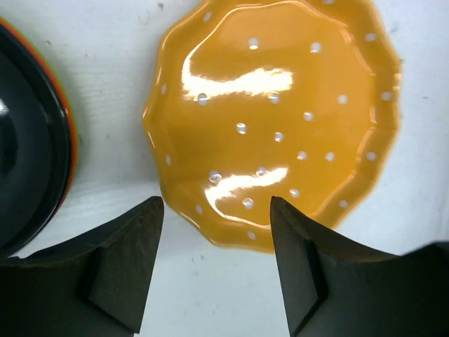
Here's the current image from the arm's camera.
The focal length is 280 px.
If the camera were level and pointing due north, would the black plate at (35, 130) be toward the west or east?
west
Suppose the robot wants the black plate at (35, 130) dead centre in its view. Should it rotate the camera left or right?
left
